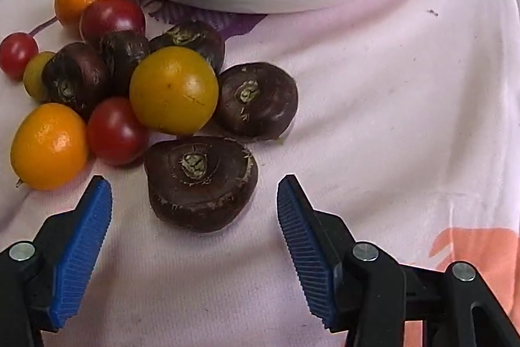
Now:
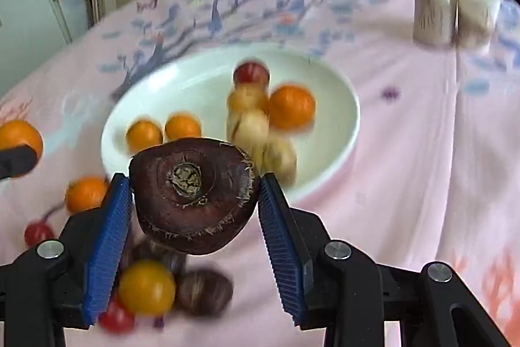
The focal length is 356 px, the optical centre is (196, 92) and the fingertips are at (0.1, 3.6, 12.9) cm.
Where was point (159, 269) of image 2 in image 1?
[194, 56]
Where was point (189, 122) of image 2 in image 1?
out of view
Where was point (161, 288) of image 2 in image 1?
[196, 83]
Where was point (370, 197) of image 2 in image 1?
[442, 12]
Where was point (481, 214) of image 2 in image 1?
out of view
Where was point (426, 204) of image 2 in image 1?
[504, 37]
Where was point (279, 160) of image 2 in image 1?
out of view
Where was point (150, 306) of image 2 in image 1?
[180, 112]
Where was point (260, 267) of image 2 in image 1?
[326, 81]
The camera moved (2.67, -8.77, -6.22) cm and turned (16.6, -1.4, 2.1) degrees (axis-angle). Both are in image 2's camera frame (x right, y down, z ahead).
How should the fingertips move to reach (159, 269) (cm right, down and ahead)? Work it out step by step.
Same point in image 1: (194, 56)
Lens distortion: too large to triangulate
Estimated depth ≈ 21.0 cm
Right of the camera ≈ -2.3 cm
Down from the camera ≈ 11.4 cm
From the fingertips = (right, down, depth) - fingertips = (-2.3, 11.4, 21.0) - (0.1, 3.6, 12.9) = (-2.4, 7.8, 8.1) cm
Between the fingers? no
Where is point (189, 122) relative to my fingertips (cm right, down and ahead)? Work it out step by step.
Same point in image 1: out of view, so can't triangulate
Estimated depth ≈ 34.0 cm
Right of the camera = (x - centre x) * depth / focal length = (189 - 196) * 34.0 / 356 = -0.7 cm
Down from the camera = (y - centre y) * depth / focal length = (122 - 92) * 34.0 / 356 = 2.9 cm
From the fingertips = (right, down, depth) - fingertips = (-0.7, 2.9, 34.0) - (0.1, 3.6, 12.9) = (-0.8, -0.7, 21.1) cm
Between the fingers? no
